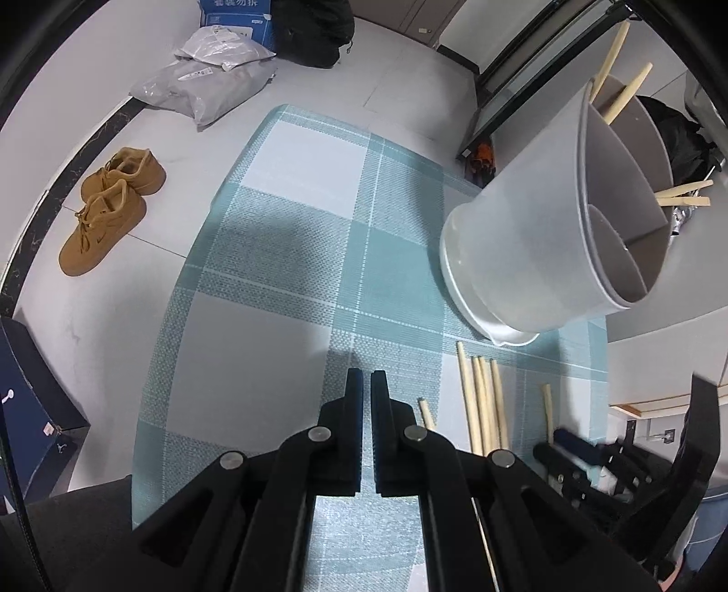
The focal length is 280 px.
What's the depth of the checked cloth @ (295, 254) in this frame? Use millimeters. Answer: It's about 150 millimeters away.
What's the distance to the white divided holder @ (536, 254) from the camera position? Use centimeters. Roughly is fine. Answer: It's about 11 centimeters away.
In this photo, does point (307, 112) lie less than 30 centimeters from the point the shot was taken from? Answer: Yes.
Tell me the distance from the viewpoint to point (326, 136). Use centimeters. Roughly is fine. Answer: Close to 18 centimeters.
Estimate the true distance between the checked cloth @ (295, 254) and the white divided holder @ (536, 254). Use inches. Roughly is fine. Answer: It comes to 5 inches.
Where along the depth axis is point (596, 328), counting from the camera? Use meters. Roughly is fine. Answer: It's 0.26 meters away.
